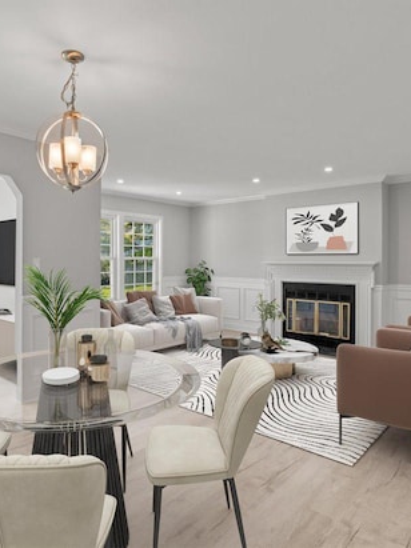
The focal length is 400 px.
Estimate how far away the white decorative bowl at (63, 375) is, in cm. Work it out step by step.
Edge pixels: (41, 376), (80, 376)
Physical span ~ 19.3 cm
Span in the image = 80 - 41 = 39 px
Distance from the camera = focal length * physical span / span in the image = 400 * 19.3 / 39 = 197.9 cm
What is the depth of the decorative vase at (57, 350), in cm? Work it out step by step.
Edge pixels: (56, 330), (56, 367)
Physical span ~ 19.9 cm
Span in the image = 367 - 330 = 37 px
Distance from the camera = focal length * physical span / span in the image = 400 * 19.9 / 37 = 215.1 cm
